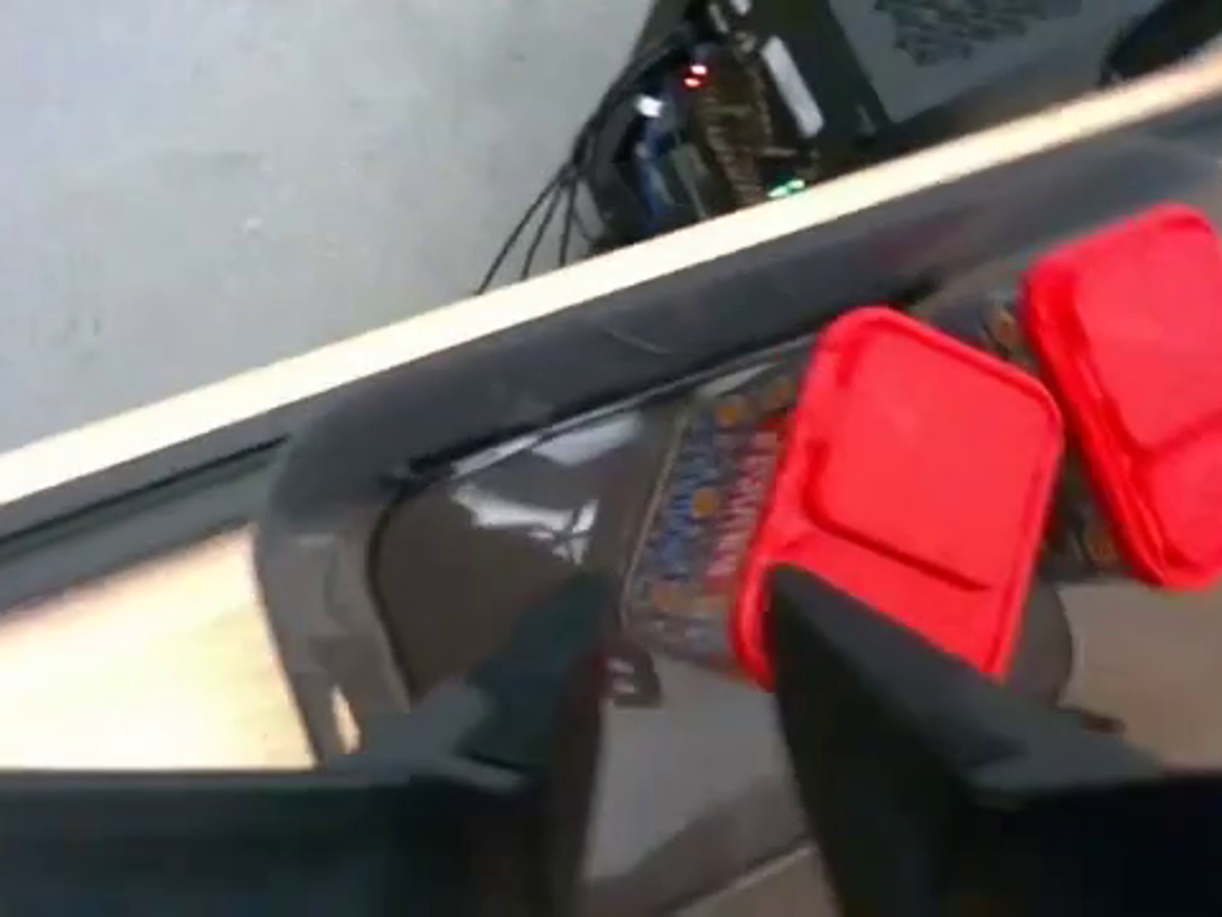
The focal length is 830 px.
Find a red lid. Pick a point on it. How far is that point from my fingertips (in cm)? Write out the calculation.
Where the fingertips would meet: at (676, 610), depth ≈ 11.0 cm
Red lid: at (925, 429), depth ≈ 13.2 cm
Ahead = object depth − fingertip depth = 13.2 − 11.0 = 2.2 cm
Right of the fingertips ≈ 4.2 cm
Down from the fingertips ≈ -2.5 cm
Straight-line distance = √(ahead² + right² + down²) = √(2.2² + 4.2² + (-2.5)²) = 5.4 cm
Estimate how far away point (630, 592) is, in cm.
19.1
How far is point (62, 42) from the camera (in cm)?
102.3
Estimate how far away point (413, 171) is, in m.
1.104
